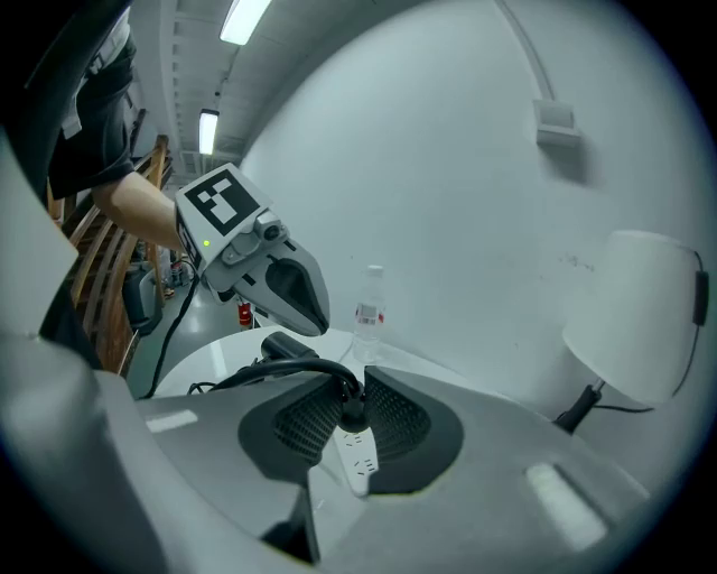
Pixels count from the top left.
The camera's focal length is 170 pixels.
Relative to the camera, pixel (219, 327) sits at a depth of sixty-one inches.
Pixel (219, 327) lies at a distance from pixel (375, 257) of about seventy-nine inches.
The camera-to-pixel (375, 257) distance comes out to nineteen inches.
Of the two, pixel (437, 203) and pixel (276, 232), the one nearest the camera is pixel (276, 232).
